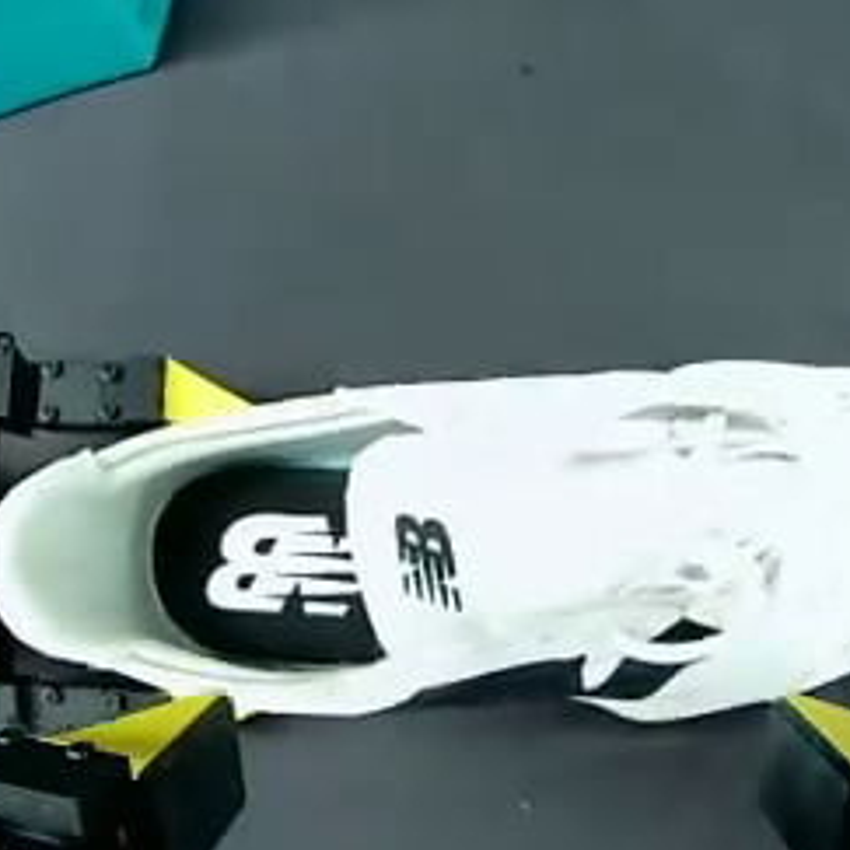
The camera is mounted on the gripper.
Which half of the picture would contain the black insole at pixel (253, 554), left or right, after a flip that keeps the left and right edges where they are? left
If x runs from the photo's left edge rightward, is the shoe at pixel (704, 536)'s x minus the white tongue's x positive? yes
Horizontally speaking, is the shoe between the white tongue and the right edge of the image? yes
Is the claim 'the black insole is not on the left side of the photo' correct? no
